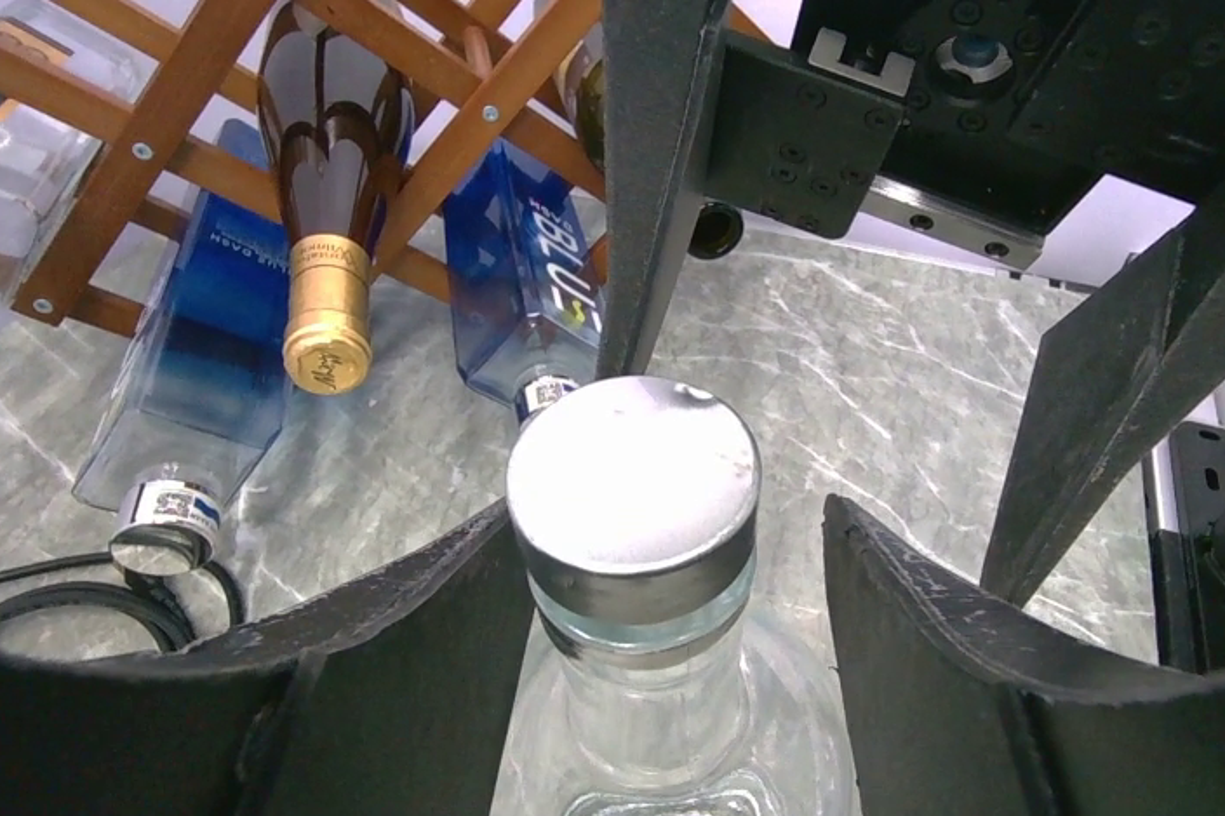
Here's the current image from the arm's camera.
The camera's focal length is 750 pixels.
| the silver cap @ [635, 461] - width | 3.4 cm |
| the gold-capped wine bottle @ [333, 94] z-depth | 36.1 cm |
| the silver cap @ [635, 461] vs the wine rack farther | the wine rack |
